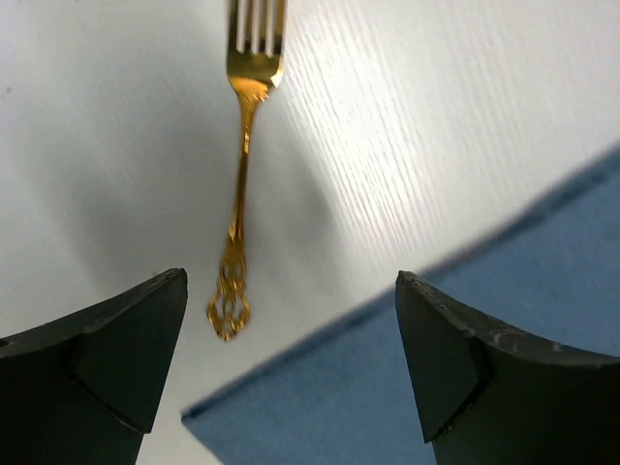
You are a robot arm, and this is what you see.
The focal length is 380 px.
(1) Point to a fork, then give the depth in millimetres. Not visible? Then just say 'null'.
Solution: (240, 174), 202mm
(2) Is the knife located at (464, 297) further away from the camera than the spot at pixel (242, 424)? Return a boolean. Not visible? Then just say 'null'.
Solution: null
